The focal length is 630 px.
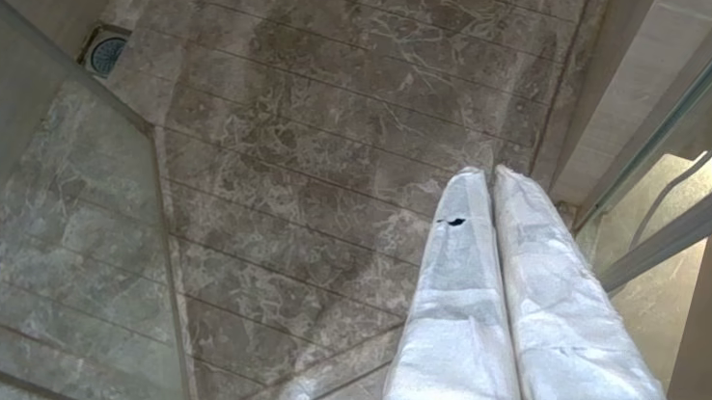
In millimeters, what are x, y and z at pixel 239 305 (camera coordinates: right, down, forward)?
(-159, 148, 893)

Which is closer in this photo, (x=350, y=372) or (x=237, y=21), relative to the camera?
(x=350, y=372)

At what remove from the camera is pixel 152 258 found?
36.07 inches

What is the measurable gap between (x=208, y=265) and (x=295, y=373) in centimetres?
20.0

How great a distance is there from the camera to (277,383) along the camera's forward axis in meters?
0.852

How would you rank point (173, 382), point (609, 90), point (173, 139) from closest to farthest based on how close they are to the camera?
point (609, 90) → point (173, 382) → point (173, 139)

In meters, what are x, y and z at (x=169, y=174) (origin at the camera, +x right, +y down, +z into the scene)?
(-0.274, -0.036, 0.971)

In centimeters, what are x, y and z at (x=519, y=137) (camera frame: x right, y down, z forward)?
(25.0, -9.5, 92.8)

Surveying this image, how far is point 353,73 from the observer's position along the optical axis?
995 millimetres

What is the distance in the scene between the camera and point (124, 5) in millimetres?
1083

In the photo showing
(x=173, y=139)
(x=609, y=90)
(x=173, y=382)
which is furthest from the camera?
(x=173, y=139)

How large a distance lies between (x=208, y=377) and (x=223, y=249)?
179 millimetres

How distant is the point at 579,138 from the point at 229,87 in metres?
0.568

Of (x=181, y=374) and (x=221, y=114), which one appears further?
(x=221, y=114)

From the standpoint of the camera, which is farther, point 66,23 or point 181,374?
point 66,23

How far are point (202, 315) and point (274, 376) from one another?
5.30 inches

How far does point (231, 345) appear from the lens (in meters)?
0.876

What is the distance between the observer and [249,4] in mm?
1059

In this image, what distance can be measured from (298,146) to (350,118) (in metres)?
0.090

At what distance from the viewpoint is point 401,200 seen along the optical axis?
91.6 cm

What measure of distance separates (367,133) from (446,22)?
0.231 meters

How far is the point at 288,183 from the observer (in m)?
0.945

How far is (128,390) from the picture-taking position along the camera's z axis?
855 millimetres
